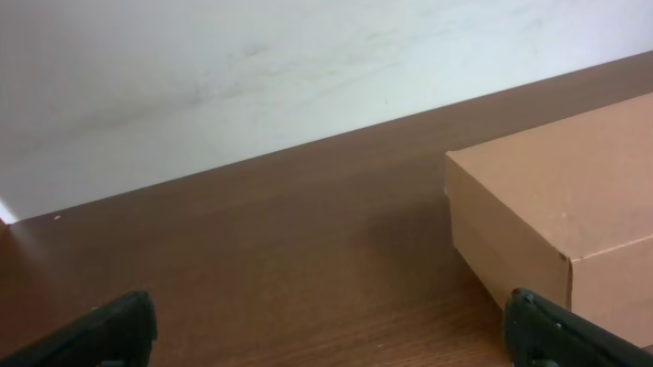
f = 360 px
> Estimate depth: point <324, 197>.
About 46.8 centimetres from the camera.
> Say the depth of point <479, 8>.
It's roughly 55.4 centimetres from the lens.
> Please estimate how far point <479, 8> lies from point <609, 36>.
Around 24.6 centimetres, point to point.
